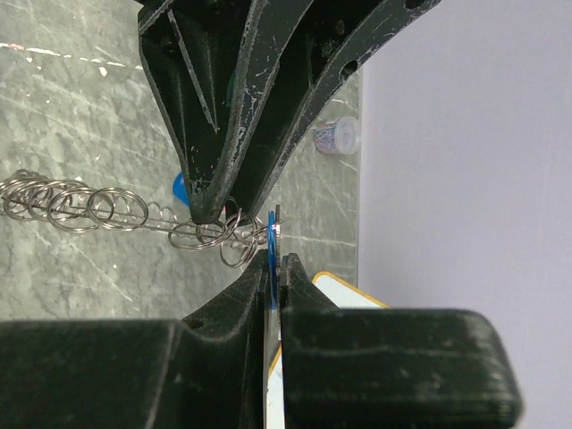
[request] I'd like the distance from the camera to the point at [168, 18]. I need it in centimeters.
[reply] 12.3 cm
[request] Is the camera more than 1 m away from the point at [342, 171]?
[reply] no
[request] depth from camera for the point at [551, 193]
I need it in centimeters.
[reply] 49.2 cm
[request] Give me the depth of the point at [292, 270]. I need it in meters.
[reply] 0.111 m
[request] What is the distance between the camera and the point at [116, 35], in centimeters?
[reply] 35.4 cm
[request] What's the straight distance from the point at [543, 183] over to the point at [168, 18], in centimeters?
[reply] 55.1 cm
